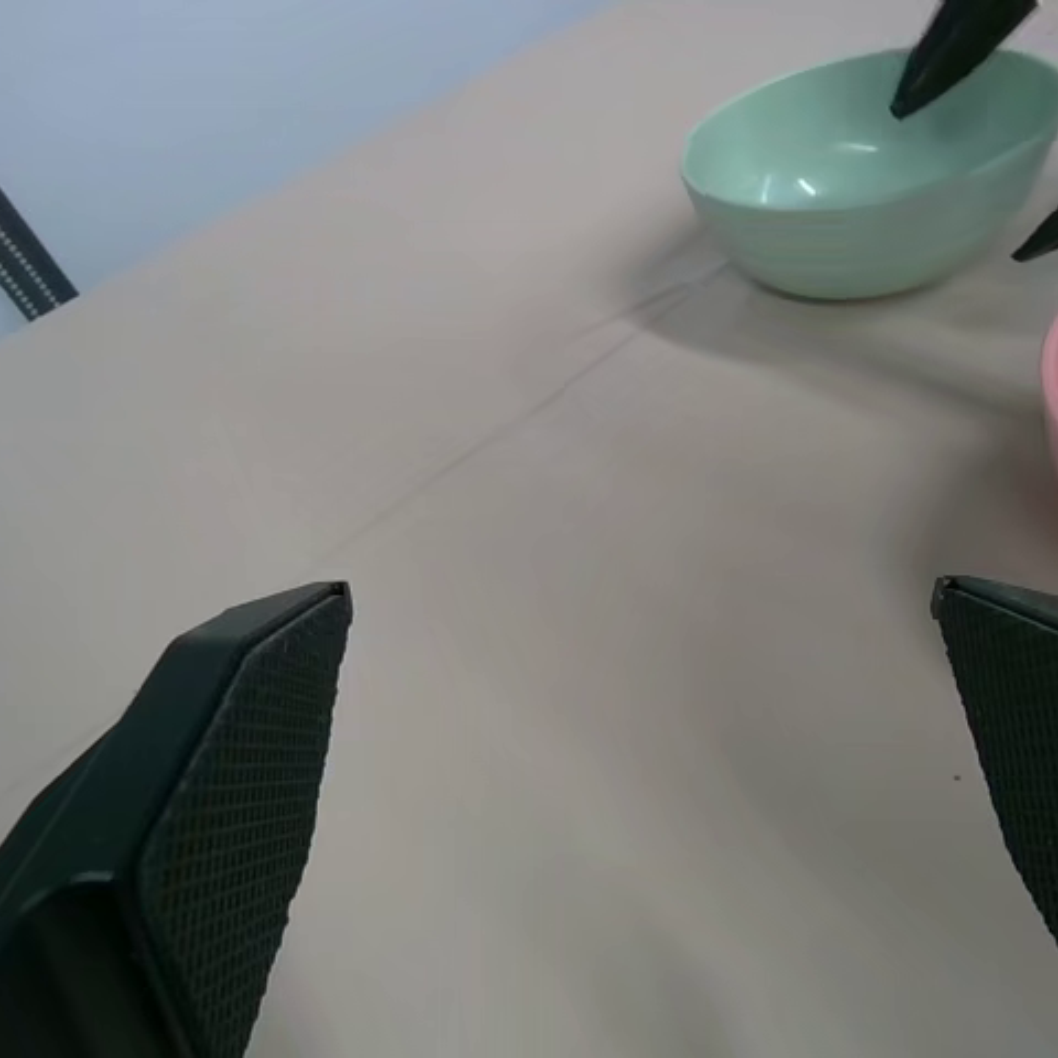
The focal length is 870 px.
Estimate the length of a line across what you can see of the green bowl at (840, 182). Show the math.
Physical span ≈ 12.2 cm
Edges: (700, 215), (1056, 133)
Span in the image = √((1056 − 700)² + (215 − 133)²) = 365 px
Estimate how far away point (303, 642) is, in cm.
8.5
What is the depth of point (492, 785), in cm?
22.2
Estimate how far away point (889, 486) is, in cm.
25.8
